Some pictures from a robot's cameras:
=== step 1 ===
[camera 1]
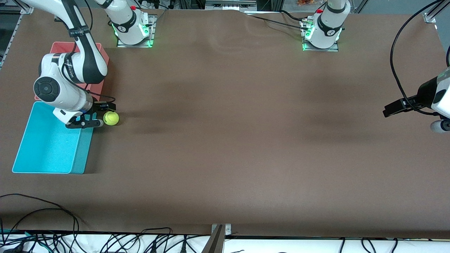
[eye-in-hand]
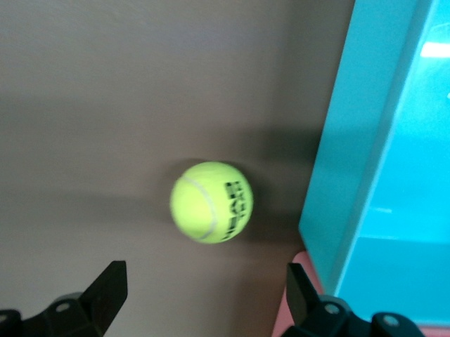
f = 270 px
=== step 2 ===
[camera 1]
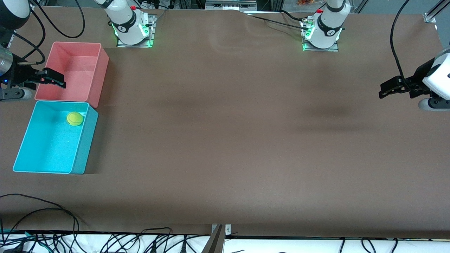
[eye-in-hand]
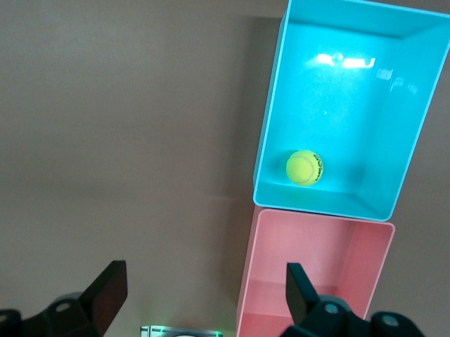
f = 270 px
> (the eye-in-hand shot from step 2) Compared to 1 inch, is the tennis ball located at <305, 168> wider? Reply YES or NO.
YES
